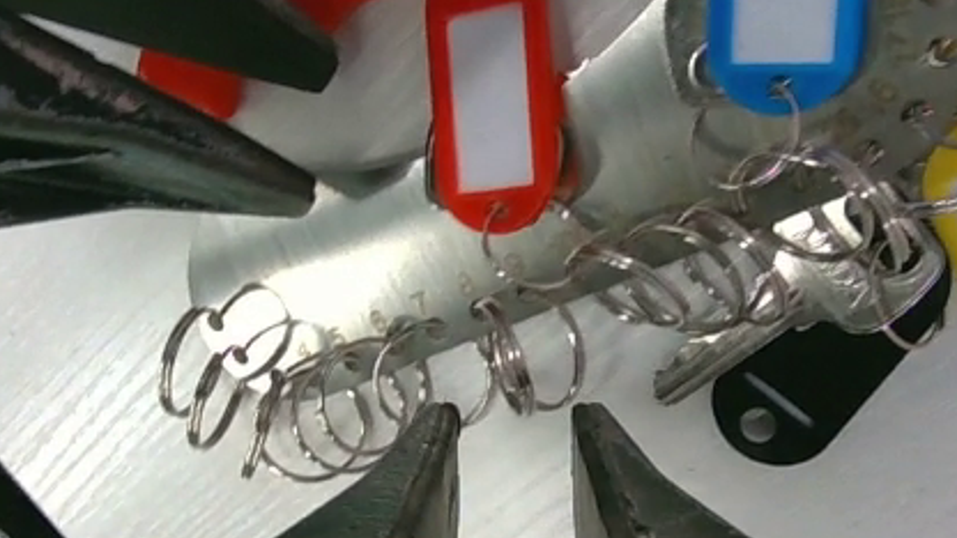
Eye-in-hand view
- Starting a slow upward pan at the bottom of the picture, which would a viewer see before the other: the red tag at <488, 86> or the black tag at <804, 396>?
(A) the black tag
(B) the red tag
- (A) the black tag
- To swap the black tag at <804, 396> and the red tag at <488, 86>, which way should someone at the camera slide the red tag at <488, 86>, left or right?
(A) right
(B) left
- (A) right
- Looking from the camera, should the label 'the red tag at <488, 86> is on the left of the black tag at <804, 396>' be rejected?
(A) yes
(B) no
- (B) no
